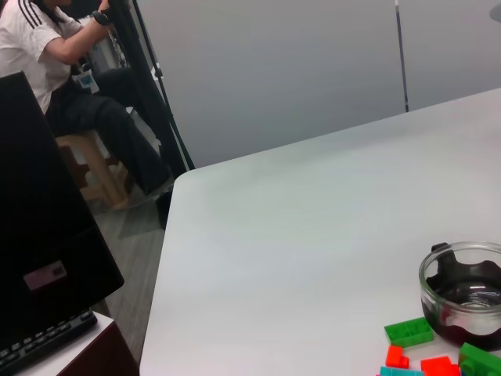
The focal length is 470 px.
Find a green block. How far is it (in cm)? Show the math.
Pixel: (409, 333)
Opposite edges: (389, 338), (430, 328)
Span in pixels = √((430 - 389)² + (338 - 328)²) = 42 px
Physical span ≈ 3.1 cm
Depth = focal length · physical span / span in pixels = 470 · 3.1 / 42 = 34.7 cm
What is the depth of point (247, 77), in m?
0.783
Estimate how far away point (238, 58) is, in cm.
76.9
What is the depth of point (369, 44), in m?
0.742
